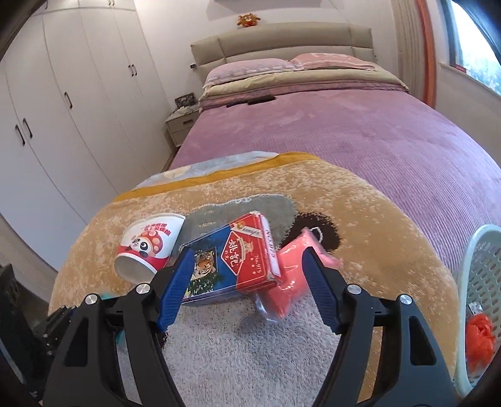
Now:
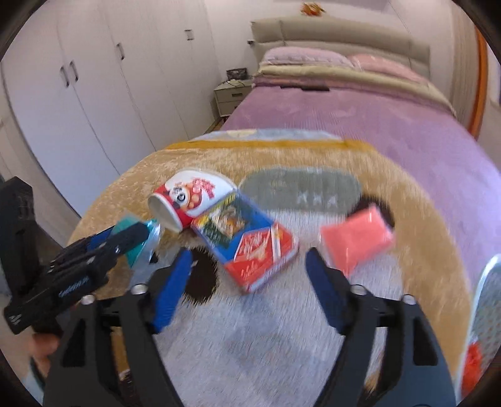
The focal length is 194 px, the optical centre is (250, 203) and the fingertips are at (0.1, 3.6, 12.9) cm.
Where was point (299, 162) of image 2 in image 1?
[228, 195]
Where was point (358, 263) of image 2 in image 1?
[294, 300]
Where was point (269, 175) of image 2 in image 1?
[198, 217]
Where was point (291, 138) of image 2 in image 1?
[222, 168]
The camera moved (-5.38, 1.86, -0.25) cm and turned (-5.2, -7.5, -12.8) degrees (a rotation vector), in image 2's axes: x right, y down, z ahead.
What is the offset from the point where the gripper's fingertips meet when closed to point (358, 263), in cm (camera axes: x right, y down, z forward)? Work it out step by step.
In image 1: (294, 300)
Lens distortion: too large to triangulate
Depth ≈ 13.7 cm
Right of the camera ≈ 8.9 cm
Down from the camera ≈ 5.0 cm
From the fingertips = (right, down, depth) - fingertips = (8.9, 5.0, 13.7) - (0.1, 3.6, 12.9) = (8.8, 1.4, 0.8) cm
Between the fingers? no
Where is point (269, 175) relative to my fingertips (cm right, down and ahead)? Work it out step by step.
In image 1: (198, 217)
Lens distortion: small
Corrected for the turn = (198, 217) rotated by (5.2, 7.5, 12.8) degrees = (224, 191)
Parallax in x = 224 - 269 = -45 px
Pixels from centre = 224 - 250 = -26 px
Depth = (focal length · move right - pixels from centre · move ahead) / parallax = (194 · (-5.38) - (-26) · (-0.25)) / (-45) = (-1043.72 - 6.5) / (-45) = -1050.22 / (-45) = 23.3 cm
Right of the camera = (x - centre x) · depth / focal length = (269 - 250) · 23.3 / 194 = 2.3 cm
Down from the camera = (y - centre y) · depth / focal length = (175 - 203) · 23.3 / 194 = -3.4 cm
From the fingertips = (right, down, depth) - fingertips = (2.3, -3.4, 23.3) - (0.1, 3.6, 12.9) = (2.2, -7.0, 10.4) cm
Between the fingers? no
